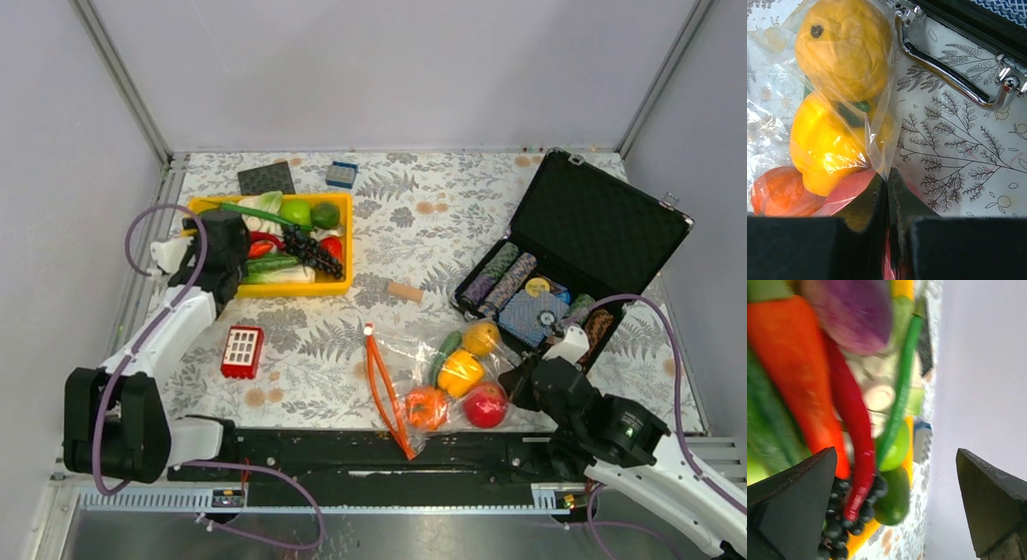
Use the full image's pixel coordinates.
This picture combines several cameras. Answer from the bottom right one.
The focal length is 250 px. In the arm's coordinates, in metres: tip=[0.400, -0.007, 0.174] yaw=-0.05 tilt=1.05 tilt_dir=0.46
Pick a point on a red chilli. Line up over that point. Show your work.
Red chilli: pixel (854, 426)
Spot straight below the gripper: (828, 430)
Gap right in the picture: about 0.034 m
Gap up in the picture: about -0.012 m
Picture right, in the arm's axes = (cos(yaw), sin(yaw)) = (cos(-0.05), sin(-0.05)) = (0.999, -0.050)
Picture up, in the arm's axes = (-sin(yaw), cos(yaw)) = (0.050, 0.999)
Move = gap right * picture right + gap up * picture up = 0.034 * (0.999, -0.050) + (-0.012) * (0.050, 0.999) = (0.033, -0.014) m
Goal = tip + move = (0.400, -0.007) + (0.033, -0.014) = (0.433, -0.021) m
Distance to move = sqrt(0.033^2 + (-0.014)^2) = 0.036 m
Lined up to begin with (within 0.02 m)? 0.036 >= 0.02, so no
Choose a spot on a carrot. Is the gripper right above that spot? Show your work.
Carrot: pixel (796, 373)
Spot straight below the gripper: (828, 430)
Gap right in the picture: about -0.016 m
Gap up in the picture: about 0.043 m
Picture right, in the arm's axes = (cos(yaw), sin(yaw)) = (cos(-0.05), sin(-0.05)) = (0.999, -0.050)
Picture up, in the arm's axes = (-sin(yaw), cos(yaw)) = (0.050, 0.999)
Move = gap right * picture right + gap up * picture up = -0.016 * (0.999, -0.050) + 0.043 * (0.050, 0.999) = (-0.014, 0.044) m
Goal = tip + move = (0.400, -0.007) + (-0.014, 0.044) = (0.386, 0.037) m
Distance to move = sqrt((-0.014)^2 + 0.044^2) = 0.046 m
Lined up (within 0.02 m)? 0.046 >= 0.02, so no
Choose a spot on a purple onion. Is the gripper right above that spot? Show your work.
Purple onion: pixel (854, 309)
Spot straight below the gripper: (828, 430)
Gap right in the picture: about 0.027 m
Gap up in the picture: about 0.077 m
Picture right, in the arm's axes = (cos(yaw), sin(yaw)) = (cos(-0.05), sin(-0.05)) = (0.999, -0.050)
Picture up, in the arm's axes = (-sin(yaw), cos(yaw)) = (0.050, 0.999)
Move = gap right * picture right + gap up * picture up = 0.027 * (0.999, -0.050) + 0.077 * (0.050, 0.999) = (0.031, 0.076) m
Goal = tip + move = (0.400, -0.007) + (0.031, 0.076) = (0.431, 0.069) m
Distance to move = sqrt(0.031^2 + 0.076^2) = 0.082 m
Lined up (within 0.02 m)? 0.082 >= 0.02, so no
